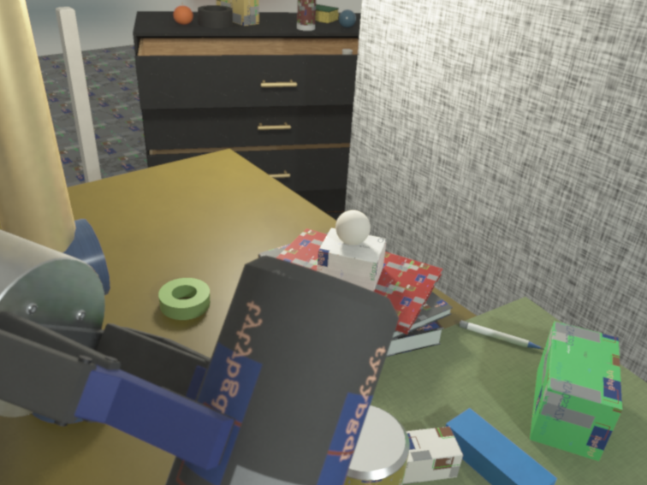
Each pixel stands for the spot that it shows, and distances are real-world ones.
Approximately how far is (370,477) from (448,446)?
146 millimetres

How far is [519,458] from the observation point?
571mm

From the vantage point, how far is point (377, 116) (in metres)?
1.327

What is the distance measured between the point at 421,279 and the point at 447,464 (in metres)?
0.266

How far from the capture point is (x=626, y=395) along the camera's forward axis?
685mm

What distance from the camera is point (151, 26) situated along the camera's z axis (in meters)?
1.893

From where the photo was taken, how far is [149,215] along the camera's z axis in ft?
3.172

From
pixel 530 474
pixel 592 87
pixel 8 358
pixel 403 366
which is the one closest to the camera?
pixel 8 358

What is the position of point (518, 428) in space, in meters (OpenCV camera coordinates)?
(0.204, 0.195, 0.636)

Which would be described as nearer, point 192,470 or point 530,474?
point 192,470

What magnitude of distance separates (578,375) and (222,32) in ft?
5.272

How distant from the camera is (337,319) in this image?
0.219 meters

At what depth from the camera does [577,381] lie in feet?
1.944

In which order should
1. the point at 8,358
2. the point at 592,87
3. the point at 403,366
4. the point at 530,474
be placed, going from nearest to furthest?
the point at 8,358, the point at 530,474, the point at 403,366, the point at 592,87

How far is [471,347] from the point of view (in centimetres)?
74.0

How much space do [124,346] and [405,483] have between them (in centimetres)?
36.0

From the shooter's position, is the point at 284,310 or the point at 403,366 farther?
the point at 403,366

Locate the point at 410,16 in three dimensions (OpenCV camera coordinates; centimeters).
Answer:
(16.7, -43.4, 117.2)

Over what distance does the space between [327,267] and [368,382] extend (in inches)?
20.40

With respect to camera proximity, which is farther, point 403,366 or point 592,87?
point 592,87

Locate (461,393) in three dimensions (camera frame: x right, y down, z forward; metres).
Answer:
(0.153, 0.168, 0.674)

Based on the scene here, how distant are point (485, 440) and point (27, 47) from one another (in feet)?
1.740

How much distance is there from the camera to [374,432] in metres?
0.482
